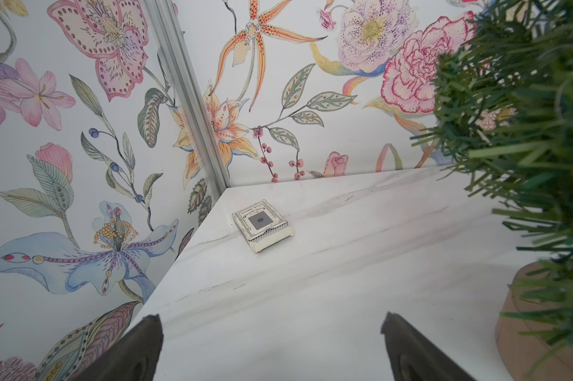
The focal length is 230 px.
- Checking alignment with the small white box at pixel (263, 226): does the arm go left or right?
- left
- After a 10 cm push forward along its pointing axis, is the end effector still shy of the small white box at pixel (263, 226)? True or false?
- true
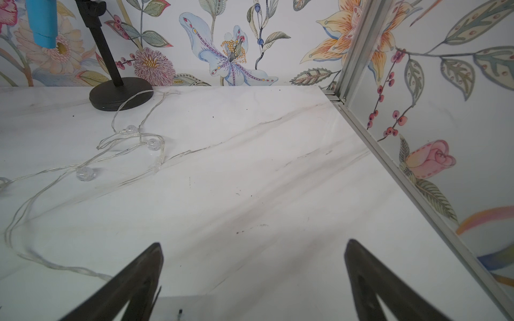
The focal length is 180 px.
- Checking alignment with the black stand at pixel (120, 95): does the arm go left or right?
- left
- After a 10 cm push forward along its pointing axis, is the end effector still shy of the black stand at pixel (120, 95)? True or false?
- true
